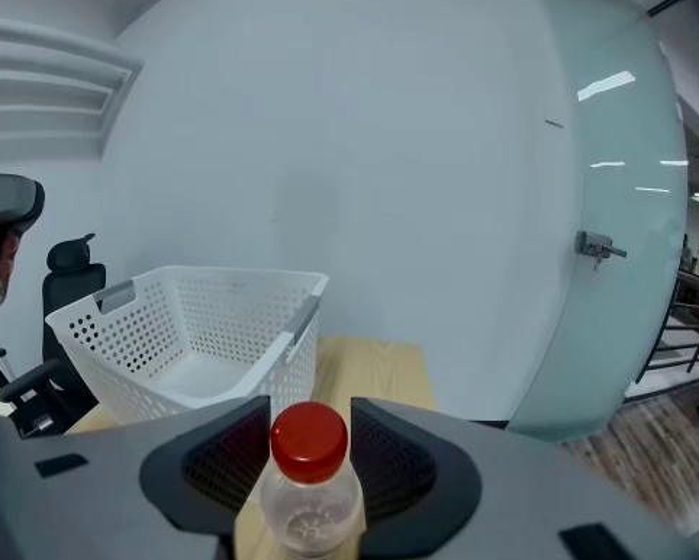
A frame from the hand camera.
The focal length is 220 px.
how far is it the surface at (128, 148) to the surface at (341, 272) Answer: My estimate is 134.6 centimetres.
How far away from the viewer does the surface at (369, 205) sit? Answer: About 74.4 centimetres.
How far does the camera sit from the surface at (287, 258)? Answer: About 83.5 centimetres from the camera.
